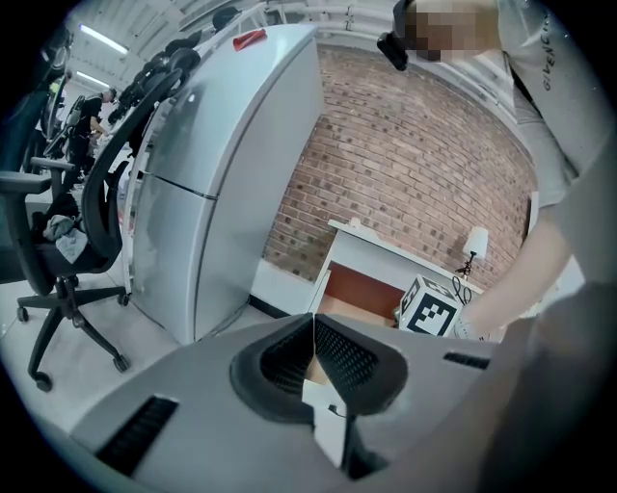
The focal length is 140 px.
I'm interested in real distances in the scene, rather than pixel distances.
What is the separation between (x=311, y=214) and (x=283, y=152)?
0.40m

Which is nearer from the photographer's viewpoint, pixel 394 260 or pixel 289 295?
pixel 394 260

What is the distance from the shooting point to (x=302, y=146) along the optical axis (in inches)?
30.07

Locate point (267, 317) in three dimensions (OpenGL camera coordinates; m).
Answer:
(-0.304, -0.504, -0.937)

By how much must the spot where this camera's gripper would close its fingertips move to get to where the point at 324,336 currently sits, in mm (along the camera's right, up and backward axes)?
(1, -10, 18)

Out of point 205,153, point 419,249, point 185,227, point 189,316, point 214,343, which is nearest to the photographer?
point 214,343

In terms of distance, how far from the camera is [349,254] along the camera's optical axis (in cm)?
35.2

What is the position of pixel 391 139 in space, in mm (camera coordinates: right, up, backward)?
(532, 704, -761)

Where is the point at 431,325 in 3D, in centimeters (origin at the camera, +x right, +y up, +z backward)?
(15.2, -10.2, -13.9)

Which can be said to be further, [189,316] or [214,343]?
[189,316]

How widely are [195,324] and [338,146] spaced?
1.22m

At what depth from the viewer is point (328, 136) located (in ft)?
2.71

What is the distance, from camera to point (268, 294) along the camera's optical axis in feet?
3.19

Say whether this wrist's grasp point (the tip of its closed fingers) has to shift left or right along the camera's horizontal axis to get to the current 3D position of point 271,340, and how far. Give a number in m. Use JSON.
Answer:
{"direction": "left", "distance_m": 0.029}

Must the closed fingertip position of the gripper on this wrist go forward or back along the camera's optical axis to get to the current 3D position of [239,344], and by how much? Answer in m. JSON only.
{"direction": "back", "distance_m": 0.048}

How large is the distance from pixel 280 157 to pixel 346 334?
73.1 cm

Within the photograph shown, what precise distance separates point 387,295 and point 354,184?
700 mm

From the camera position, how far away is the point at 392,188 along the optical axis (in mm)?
801

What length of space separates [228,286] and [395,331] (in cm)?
74.9

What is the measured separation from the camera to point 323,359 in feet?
0.30

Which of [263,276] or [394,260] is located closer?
[394,260]

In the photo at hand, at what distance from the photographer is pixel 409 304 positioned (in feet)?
0.56

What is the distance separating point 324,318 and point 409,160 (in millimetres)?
1095

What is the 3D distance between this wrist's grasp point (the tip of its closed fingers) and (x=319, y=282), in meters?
0.26

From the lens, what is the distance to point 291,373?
0.07 meters

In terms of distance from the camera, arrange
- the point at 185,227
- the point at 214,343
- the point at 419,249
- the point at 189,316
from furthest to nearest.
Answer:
the point at 419,249 > the point at 189,316 > the point at 185,227 > the point at 214,343

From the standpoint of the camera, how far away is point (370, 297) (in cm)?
39.5
